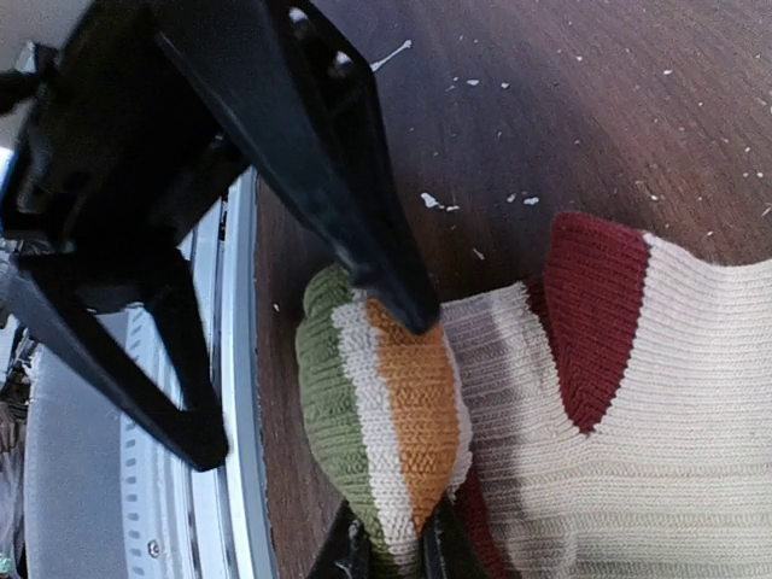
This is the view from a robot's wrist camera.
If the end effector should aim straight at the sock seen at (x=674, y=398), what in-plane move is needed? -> Right: 6.0 centimetres and up: 3.5 centimetres.
